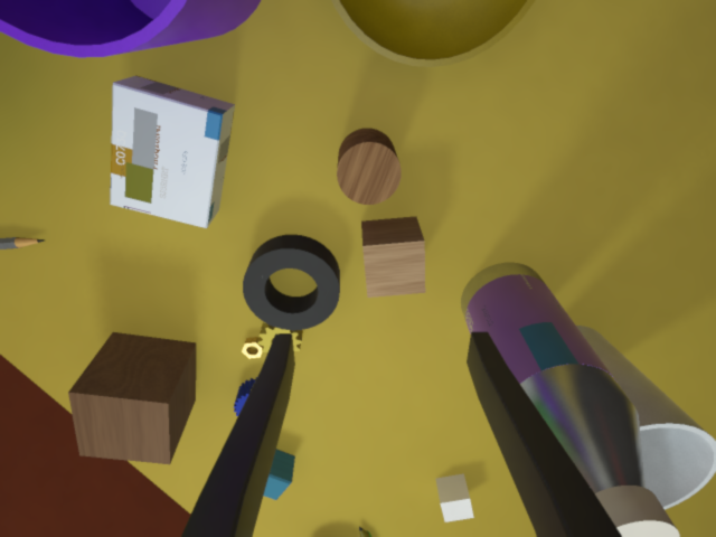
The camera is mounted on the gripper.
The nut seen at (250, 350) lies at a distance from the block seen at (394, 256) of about 13 cm.
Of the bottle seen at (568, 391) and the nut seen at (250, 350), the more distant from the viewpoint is the nut.
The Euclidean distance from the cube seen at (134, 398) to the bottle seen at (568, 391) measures 23 cm.
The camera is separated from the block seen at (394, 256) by 24 cm.
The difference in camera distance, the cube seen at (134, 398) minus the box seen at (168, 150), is 4 cm.
